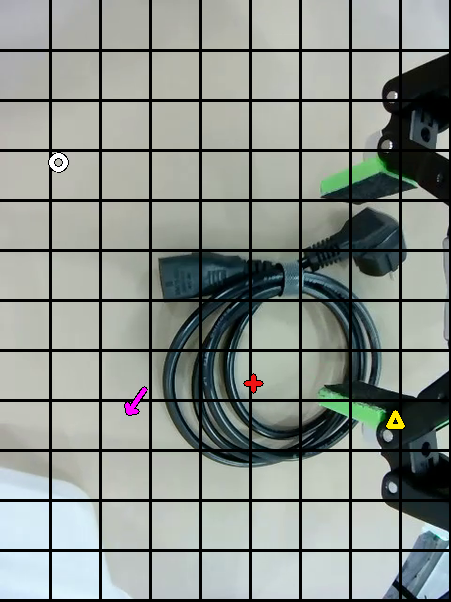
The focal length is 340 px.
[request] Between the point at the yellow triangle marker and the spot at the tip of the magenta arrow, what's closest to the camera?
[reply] The point at the yellow triangle marker
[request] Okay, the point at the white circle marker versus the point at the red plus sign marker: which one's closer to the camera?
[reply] The point at the white circle marker
